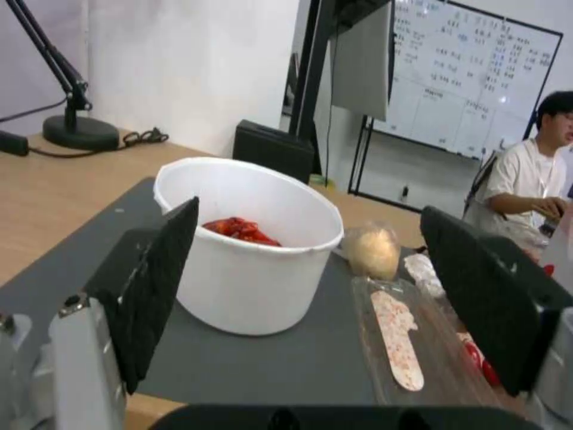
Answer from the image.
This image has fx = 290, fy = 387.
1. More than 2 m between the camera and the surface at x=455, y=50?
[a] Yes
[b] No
a
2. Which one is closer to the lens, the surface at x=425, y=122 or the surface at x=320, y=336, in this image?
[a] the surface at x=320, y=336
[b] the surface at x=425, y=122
a
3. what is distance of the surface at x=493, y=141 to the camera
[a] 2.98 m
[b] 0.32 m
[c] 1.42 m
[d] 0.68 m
a
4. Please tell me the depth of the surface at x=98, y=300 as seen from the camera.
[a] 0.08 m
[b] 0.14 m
a
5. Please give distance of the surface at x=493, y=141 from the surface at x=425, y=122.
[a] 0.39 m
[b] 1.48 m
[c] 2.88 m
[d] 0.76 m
d
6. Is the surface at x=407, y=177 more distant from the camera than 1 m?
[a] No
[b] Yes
b
